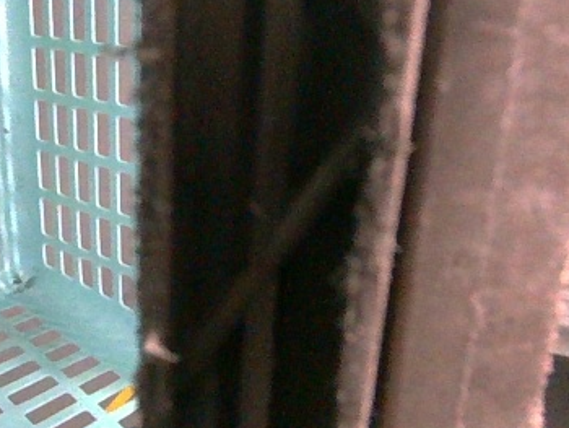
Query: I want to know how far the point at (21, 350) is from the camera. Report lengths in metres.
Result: 0.315m
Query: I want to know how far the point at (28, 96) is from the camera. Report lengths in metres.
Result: 0.323m
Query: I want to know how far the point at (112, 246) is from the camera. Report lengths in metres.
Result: 0.324m
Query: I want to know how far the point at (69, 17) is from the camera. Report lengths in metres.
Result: 0.295m
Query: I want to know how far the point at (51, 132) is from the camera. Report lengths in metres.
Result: 0.325m
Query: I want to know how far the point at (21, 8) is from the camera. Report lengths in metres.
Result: 0.306m
